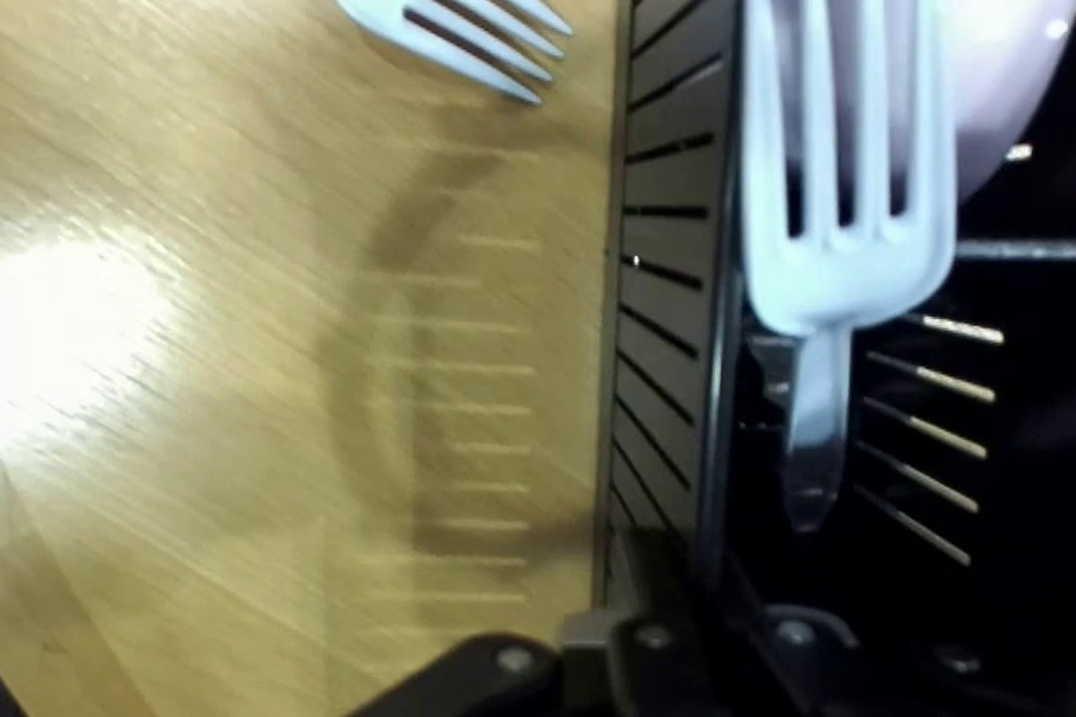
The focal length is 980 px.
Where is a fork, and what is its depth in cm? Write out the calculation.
Pixel: (838, 276)
Endpoints: (744, 266), (950, 266)
Size in the image = 950 − 744 = 206 px
Physical size ≈ 3.2 cm
Distance from the camera = focal length × physical size ÷ size in the image = 980 × 3.2 ÷ 206 = 15.2 cm
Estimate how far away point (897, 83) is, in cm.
14.6
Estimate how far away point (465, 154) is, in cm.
22.5
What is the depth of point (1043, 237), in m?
0.166
